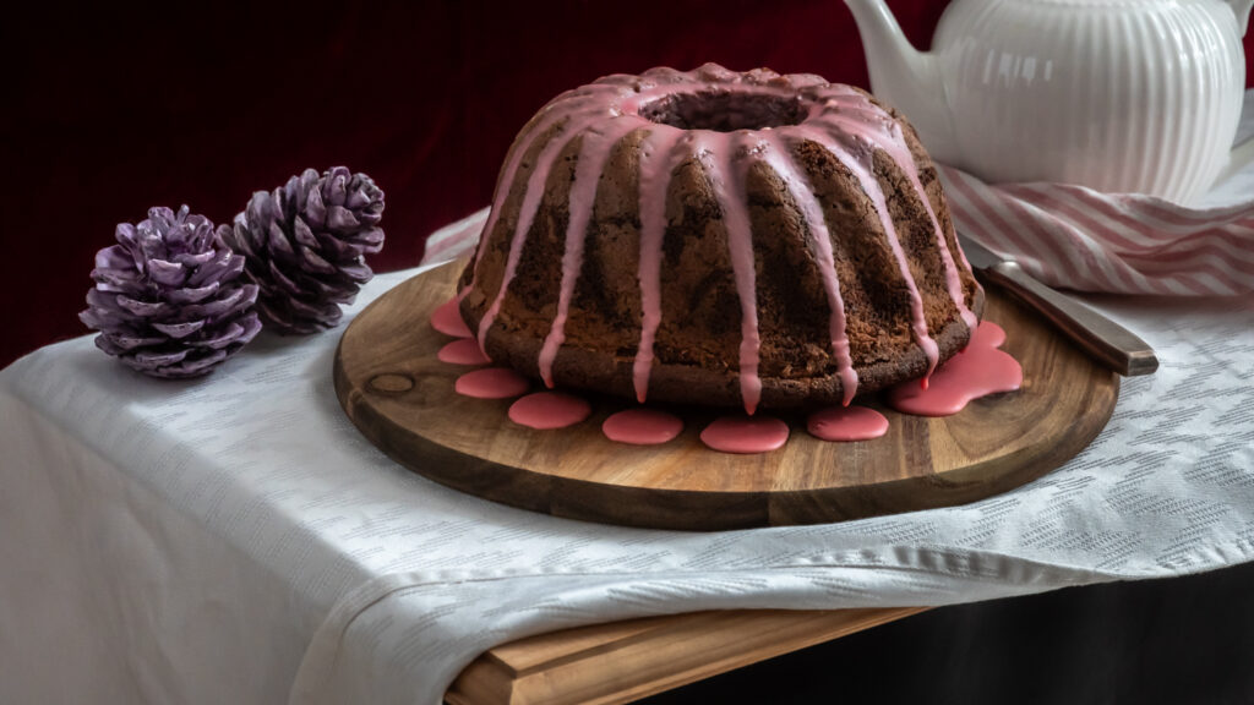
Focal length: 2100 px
The distance between the lens and the knife located at (1066, 313) is 104 cm.
In camera coordinates, the lavender pine cone located at (170, 296) has a depth of 98 cm.
Measured from the camera, the farther of the surface at (572, 71) and the surface at (1145, 389) is the surface at (572, 71).
